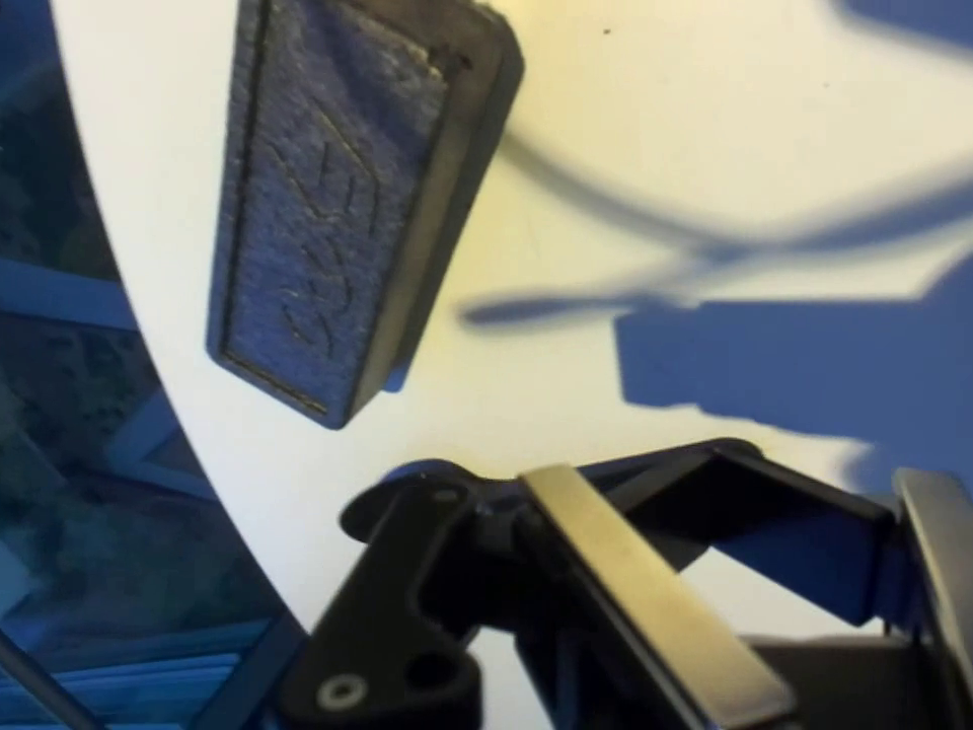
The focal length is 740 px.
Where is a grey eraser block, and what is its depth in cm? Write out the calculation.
Pixel: (323, 202)
Endpoints: (221, 197), (464, 221)
Apparent size = sqrt((464 - 221)**2 + (221 - 197)**2) = 244 px
True size ~ 5.9 cm
Depth = focal length * true size / apparent size = 740 * 5.9 / 244 = 17.9 cm
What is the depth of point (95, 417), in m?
1.720
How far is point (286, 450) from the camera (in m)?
0.294
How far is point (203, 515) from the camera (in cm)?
181.0
